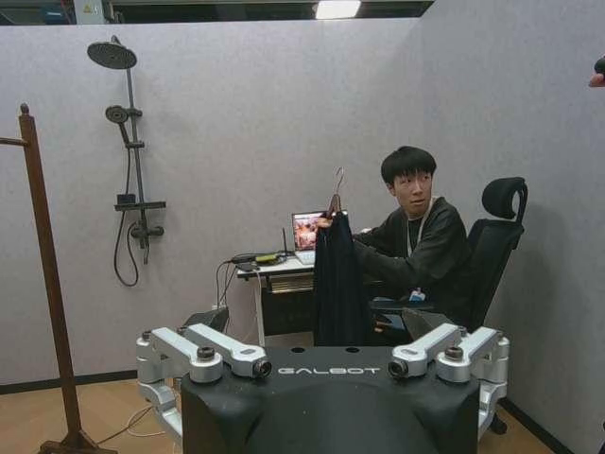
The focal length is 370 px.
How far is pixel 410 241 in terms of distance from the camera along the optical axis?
1.470 meters

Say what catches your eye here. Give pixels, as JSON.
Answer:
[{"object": "garment", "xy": [337, 279]}]

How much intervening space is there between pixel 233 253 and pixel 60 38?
160.3cm

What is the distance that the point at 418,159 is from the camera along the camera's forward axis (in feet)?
4.339

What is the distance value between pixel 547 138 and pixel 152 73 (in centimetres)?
207.5

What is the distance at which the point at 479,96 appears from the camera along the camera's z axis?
5.908ft

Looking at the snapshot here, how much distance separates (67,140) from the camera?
7.154 ft

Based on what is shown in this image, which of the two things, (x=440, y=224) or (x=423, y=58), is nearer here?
(x=440, y=224)

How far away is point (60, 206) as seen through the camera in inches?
87.12

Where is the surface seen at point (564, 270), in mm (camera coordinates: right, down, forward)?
(996, 154, 1374)

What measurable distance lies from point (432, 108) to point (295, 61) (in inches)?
35.17

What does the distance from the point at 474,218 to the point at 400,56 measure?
116.3 cm

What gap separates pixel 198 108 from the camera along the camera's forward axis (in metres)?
2.244

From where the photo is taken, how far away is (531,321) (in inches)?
61.38

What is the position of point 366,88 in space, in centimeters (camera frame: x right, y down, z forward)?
(42.8, -89.8, 234.1)

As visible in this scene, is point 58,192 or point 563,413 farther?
point 58,192

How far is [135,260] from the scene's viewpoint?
2.290m
